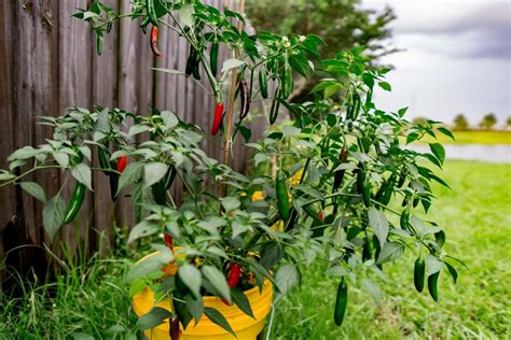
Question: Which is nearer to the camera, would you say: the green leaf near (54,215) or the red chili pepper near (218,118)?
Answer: the green leaf

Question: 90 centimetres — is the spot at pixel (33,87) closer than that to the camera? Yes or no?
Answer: no

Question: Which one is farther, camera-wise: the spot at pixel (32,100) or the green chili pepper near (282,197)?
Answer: the spot at pixel (32,100)

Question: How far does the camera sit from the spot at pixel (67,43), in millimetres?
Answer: 1665 millimetres

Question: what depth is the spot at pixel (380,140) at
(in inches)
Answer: 53.3 inches

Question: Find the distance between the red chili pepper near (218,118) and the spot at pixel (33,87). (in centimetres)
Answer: 47.8 centimetres

